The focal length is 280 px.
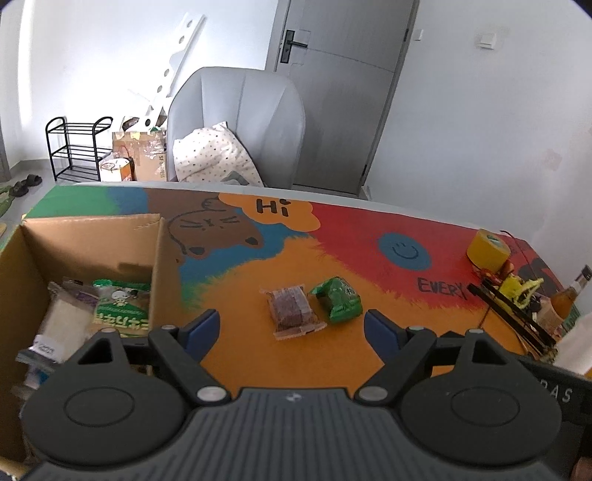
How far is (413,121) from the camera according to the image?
4.528 ft

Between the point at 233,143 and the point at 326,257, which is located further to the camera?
the point at 233,143

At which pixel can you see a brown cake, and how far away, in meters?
(294, 309), 0.262 meters

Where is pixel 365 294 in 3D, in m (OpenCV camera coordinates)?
(0.090, 0.056, 0.328)

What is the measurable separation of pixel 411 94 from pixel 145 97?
5.537ft

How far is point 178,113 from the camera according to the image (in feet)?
2.584

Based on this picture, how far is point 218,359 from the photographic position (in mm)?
230

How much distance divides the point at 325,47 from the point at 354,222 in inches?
61.78

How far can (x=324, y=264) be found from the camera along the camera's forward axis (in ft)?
1.171

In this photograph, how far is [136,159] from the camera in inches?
58.34

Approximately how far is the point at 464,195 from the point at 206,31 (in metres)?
1.725

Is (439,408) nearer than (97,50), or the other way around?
(439,408)

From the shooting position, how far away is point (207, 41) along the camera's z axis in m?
1.314

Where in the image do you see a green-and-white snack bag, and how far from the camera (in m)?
[122,307], 0.180 m

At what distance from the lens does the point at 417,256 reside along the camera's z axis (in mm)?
411

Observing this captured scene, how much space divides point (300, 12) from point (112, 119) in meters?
1.389

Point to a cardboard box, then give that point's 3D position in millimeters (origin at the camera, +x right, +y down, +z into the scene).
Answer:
(89, 237), at (-178, -10, 195)

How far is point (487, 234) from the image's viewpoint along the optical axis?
1.408ft

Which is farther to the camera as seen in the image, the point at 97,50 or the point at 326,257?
the point at 97,50

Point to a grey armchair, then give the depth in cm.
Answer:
(241, 126), 90.9 cm

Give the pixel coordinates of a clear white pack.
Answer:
(65, 326)

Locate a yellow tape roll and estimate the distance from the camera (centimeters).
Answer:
(487, 251), 40.1 centimeters

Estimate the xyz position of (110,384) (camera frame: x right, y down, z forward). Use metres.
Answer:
(-0.048, 0.036, 0.054)
